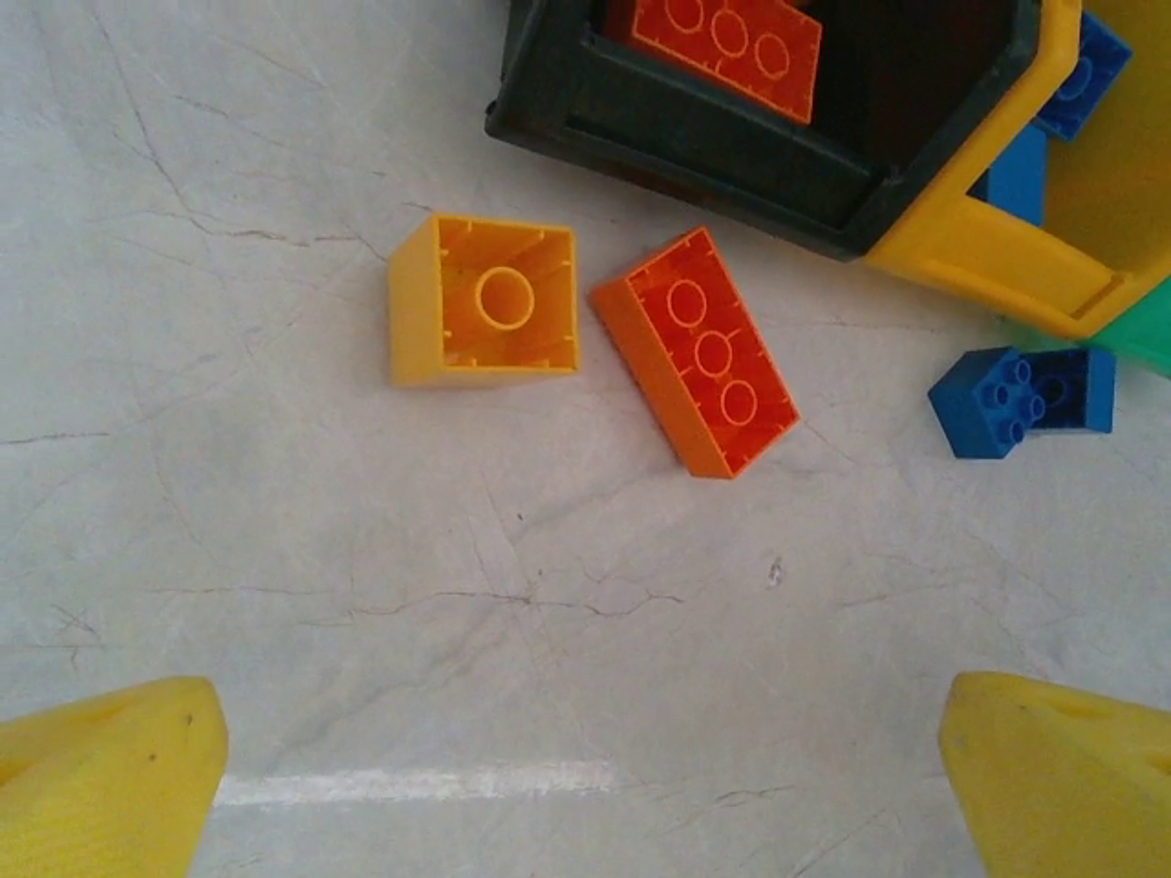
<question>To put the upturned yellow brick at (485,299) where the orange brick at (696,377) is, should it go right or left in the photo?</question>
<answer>Right.</answer>
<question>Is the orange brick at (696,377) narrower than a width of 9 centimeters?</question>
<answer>Yes.</answer>
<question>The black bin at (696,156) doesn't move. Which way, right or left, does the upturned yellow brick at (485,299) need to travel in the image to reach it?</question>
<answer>Right.</answer>
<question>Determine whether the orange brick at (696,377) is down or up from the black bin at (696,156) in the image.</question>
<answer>Down.</answer>
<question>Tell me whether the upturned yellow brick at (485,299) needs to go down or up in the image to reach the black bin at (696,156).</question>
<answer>Up.</answer>
